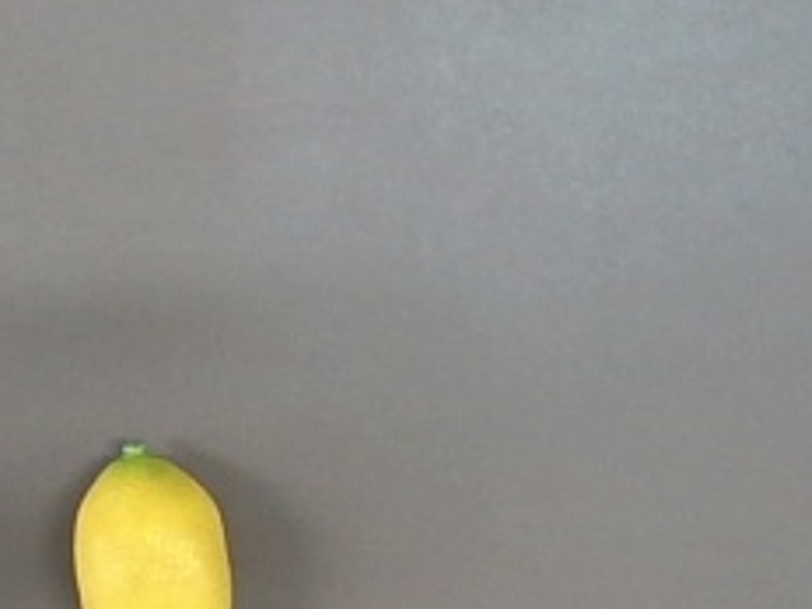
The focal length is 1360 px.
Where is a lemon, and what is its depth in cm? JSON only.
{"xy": [145, 530], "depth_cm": 52.2}
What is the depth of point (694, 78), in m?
0.538
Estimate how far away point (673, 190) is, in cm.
54.5
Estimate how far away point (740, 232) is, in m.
0.547
